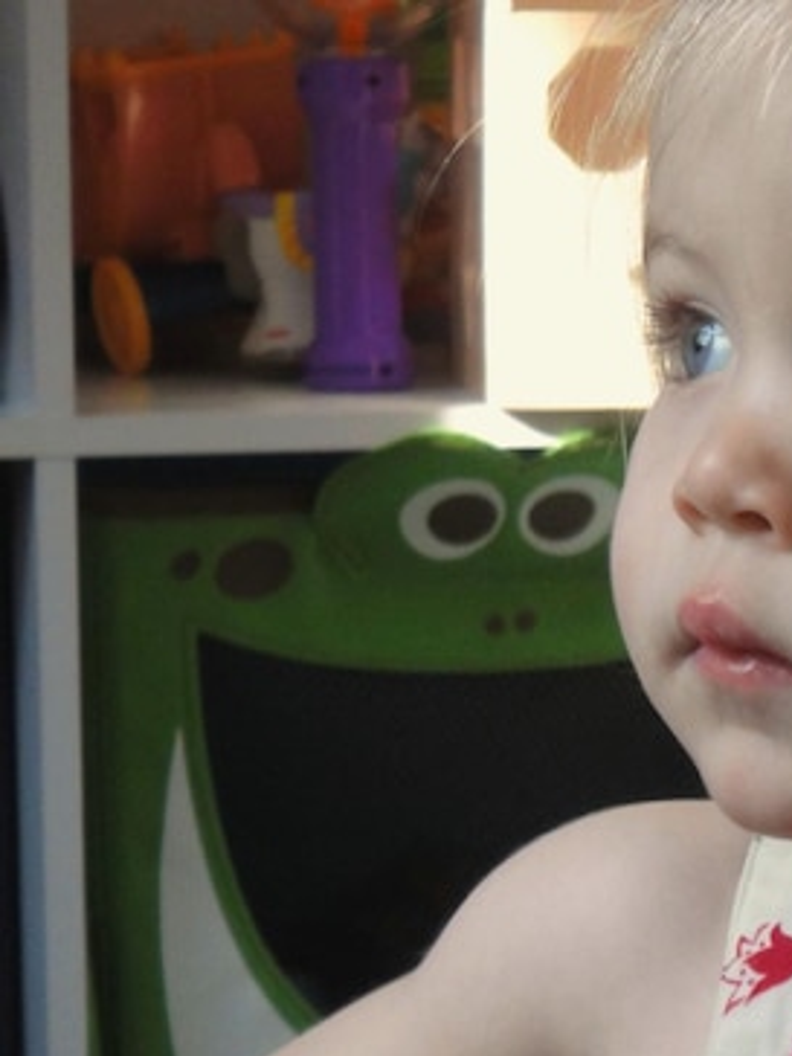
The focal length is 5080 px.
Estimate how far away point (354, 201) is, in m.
1.505
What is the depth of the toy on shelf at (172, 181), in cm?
163.4
